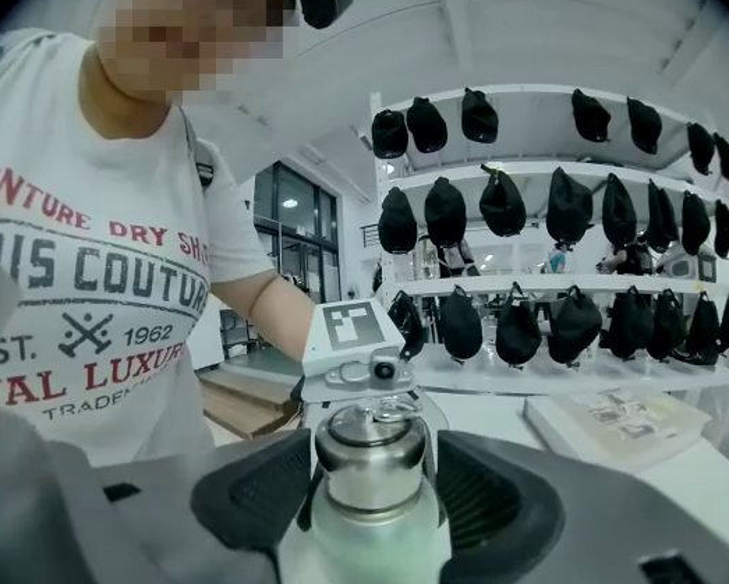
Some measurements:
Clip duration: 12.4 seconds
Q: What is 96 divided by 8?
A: 12
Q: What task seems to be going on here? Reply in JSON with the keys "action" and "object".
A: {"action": "gripping or handling", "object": "bottle"}
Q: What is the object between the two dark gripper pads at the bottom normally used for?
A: It is a bottle, normally used for holding and carrying drinks.
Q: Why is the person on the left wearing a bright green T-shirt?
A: The T-shirt is white, not green.
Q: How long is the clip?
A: 12.4 seconds
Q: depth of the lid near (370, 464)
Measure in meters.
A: Somewhere near 0.07 m.
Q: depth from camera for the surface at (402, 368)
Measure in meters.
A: It's roughly 0.17 m from the lens.
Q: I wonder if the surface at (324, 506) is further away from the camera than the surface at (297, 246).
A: No.
